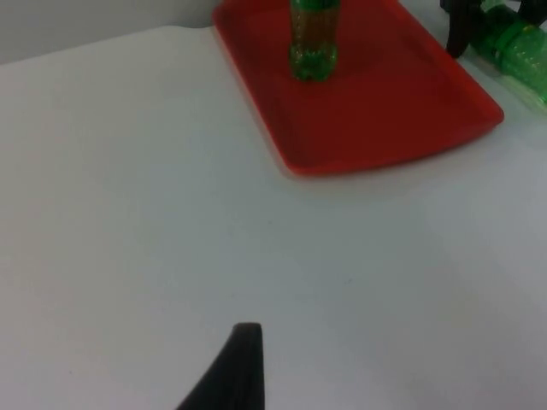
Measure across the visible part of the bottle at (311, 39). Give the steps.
Physical size ≈ 5.1 cm
Edges: (292, 39), (335, 40)
Size in the image = √((335 − 292)² + (40 − 39)²) = 43 px
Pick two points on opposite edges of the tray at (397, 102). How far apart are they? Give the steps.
Physical size ≈ 27.2 cm
Edges: (247, 87), (479, 87)
Size in the image = 479 − 247 = 232 px
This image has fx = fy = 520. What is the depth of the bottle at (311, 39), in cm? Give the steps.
Distance from the camera = focal length × physical size / size in the image = 520 × 5.1 / 43 = 61.7 cm
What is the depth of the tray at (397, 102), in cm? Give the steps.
Distance from the camera = focal length × physical size / size in the image = 520 × 27.2 / 232 = 61.0 cm
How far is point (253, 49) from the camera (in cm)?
68.5
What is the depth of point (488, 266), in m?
0.473
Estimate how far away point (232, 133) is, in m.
0.586
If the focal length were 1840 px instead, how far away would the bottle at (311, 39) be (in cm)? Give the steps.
Distance from the camera = focal length × physical size / size in the image = 1840 × 5.1 / 43 = 218.2 cm
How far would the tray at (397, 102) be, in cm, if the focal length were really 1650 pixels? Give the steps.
Distance from the camera = focal length × physical size / size in the image = 1650 × 27.2 / 232 = 193.4 cm
